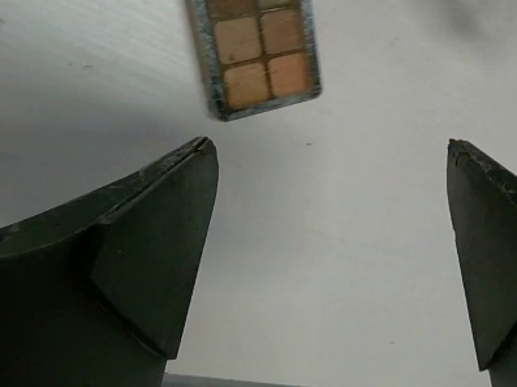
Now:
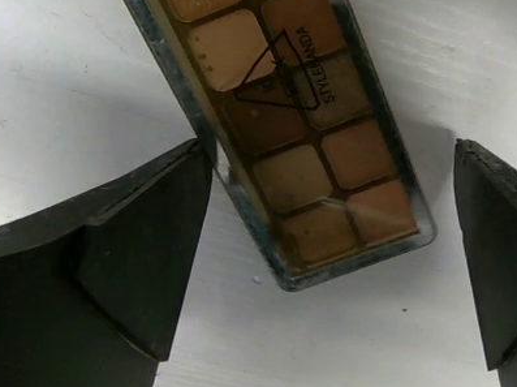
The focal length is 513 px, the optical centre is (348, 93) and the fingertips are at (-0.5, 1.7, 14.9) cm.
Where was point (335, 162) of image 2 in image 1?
[266, 33]
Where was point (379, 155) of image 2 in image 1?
[294, 34]
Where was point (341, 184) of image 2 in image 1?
[267, 50]
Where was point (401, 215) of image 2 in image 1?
[300, 79]
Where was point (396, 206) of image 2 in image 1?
[297, 72]
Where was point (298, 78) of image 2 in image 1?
out of view
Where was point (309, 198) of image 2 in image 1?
[245, 56]
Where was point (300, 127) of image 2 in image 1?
[250, 3]
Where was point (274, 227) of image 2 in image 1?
[220, 73]
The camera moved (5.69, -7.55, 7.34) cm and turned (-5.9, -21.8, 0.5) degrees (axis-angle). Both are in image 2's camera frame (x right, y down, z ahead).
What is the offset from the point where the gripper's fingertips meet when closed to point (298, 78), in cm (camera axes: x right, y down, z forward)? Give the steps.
In image 1: out of view, so can't triangulate
Estimated depth: about 13.4 cm
Right of the camera = (x - centre x) * depth / focal length = (298 - 348) * 13.4 / 513 = -1.3 cm
Down from the camera = (y - centre y) * depth / focal length = (78 - 93) * 13.4 / 513 = -0.4 cm
Offset = (right, down, depth) - fingertips = (-1.3, -0.4, 13.4) - (-0.5, 1.7, 14.9) = (-0.8, -2.1, -1.5) cm
Between the fingers? no
